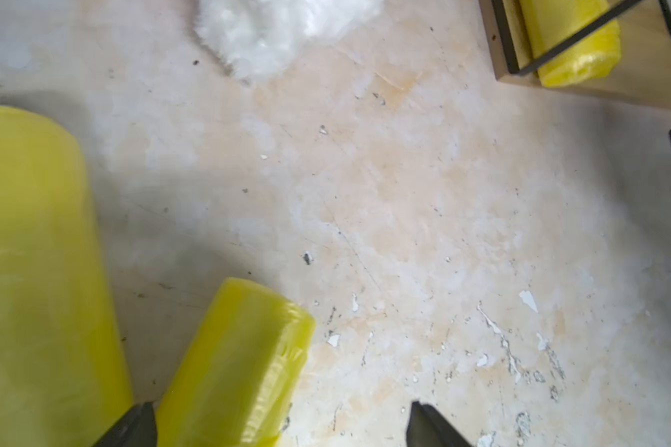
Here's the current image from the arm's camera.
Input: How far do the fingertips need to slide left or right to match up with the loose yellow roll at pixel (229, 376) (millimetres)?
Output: left: 22
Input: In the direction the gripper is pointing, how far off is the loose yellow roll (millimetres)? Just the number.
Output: 30
